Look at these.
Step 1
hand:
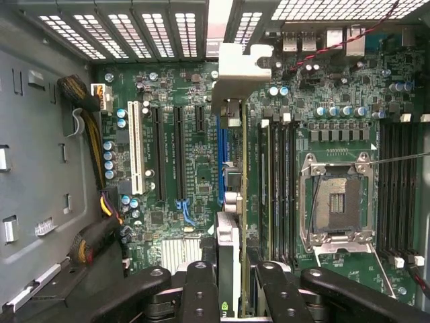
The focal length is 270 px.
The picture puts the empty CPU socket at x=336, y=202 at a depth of 11 inches.
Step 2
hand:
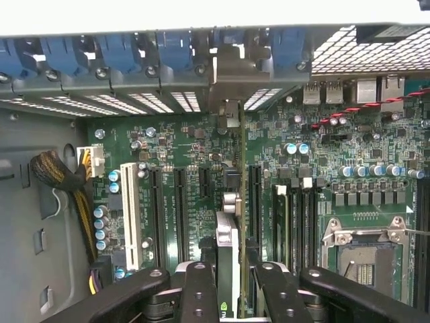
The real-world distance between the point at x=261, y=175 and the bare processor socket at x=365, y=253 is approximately 4 inches.
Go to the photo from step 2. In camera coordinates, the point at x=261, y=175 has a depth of 9 inches.
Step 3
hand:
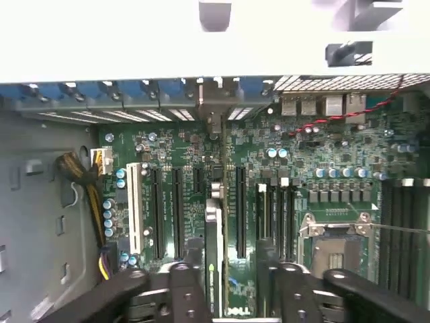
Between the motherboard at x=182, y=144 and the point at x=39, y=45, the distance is 6 inches.
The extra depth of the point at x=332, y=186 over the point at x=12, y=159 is 4 inches.
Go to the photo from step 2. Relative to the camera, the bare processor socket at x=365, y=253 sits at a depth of 9 inches.
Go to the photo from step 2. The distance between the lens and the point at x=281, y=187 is 8 inches.
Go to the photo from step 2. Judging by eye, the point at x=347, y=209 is 9 inches from the camera.
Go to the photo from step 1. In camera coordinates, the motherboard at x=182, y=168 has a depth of 10 inches.
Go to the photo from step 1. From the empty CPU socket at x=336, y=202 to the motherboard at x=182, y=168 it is 6 inches.
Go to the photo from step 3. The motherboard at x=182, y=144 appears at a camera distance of 10 inches.
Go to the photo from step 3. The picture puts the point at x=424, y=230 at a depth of 10 inches.
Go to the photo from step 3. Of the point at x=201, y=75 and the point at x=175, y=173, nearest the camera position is the point at x=201, y=75.
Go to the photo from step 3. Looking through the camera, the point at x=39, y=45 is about 4 inches away.
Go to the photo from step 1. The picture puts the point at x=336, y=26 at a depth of 9 inches.
